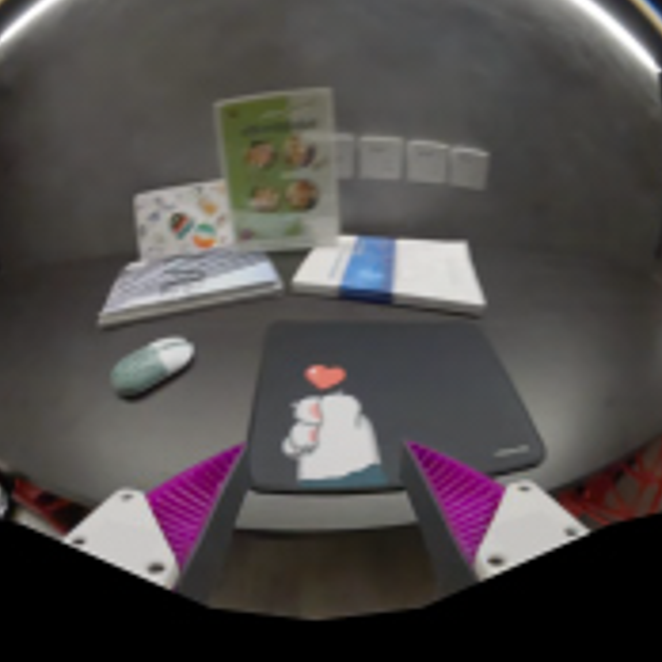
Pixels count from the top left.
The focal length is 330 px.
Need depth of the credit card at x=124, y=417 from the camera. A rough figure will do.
I don't see any credit card in this image.
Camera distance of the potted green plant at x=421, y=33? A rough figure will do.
I can't find the potted green plant in this picture.
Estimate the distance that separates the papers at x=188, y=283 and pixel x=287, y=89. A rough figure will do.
42 centimetres
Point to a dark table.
x=43, y=351
